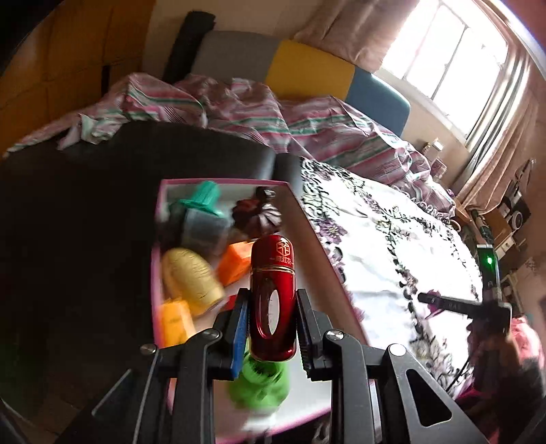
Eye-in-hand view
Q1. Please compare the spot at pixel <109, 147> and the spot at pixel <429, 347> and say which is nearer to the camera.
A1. Pretty sure it's the spot at pixel <429, 347>.

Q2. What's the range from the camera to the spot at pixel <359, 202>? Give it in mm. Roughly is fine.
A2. Roughly 437 mm from the viewpoint.

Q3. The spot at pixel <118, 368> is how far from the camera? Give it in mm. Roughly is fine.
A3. The camera is 129 mm from the spot at pixel <118, 368>.

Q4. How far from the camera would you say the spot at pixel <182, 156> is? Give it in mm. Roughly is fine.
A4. The depth is 357 mm.

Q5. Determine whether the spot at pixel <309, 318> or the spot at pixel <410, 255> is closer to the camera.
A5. The spot at pixel <309, 318>, I think.

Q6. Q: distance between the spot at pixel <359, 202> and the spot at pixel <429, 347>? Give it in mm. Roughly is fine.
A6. 334 mm or so.

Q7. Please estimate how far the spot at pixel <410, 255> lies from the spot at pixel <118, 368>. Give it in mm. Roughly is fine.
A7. Best guess: 521 mm.

